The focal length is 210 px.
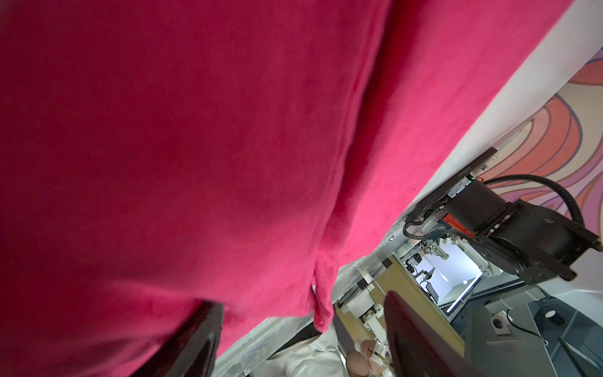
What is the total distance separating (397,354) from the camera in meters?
0.082

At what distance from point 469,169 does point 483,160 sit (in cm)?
3.6

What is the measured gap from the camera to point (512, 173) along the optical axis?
20.64 inches

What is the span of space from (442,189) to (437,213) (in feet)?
0.273

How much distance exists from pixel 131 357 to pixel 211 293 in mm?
32

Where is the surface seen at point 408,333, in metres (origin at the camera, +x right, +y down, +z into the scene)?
(0.037, 0.048, 0.074)

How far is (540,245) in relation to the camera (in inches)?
9.70

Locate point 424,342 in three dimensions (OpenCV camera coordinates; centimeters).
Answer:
(3.8, 4.6, 6.5)

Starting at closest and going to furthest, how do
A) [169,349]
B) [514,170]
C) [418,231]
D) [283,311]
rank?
[169,349] → [283,311] → [418,231] → [514,170]

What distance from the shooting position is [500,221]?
280mm

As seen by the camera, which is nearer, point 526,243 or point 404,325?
point 404,325

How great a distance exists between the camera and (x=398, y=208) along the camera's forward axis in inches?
7.58

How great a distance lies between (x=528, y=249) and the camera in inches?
9.94

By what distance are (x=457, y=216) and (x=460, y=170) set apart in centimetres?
6.5

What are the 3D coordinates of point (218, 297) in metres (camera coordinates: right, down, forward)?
(-0.038, 0.047, 0.095)

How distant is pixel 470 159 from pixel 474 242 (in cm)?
11.1

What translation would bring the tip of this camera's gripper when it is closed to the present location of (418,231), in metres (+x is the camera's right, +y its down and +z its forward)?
(0.181, 0.017, 0.236)

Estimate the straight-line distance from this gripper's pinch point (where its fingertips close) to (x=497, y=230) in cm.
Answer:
31.6

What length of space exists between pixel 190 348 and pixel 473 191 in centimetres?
37.5

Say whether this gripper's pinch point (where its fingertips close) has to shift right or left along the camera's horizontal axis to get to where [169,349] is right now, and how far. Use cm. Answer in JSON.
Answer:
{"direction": "left", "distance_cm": 3.9}

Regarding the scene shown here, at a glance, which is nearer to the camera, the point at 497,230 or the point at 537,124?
the point at 497,230

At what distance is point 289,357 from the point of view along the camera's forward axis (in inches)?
32.00

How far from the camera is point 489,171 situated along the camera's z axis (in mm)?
567

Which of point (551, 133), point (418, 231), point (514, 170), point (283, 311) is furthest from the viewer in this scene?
point (514, 170)

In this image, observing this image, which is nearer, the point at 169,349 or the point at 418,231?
the point at 169,349

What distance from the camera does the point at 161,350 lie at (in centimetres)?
6.3

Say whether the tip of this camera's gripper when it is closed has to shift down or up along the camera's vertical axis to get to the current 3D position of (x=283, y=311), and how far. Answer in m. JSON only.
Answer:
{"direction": "down", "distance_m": 0.039}
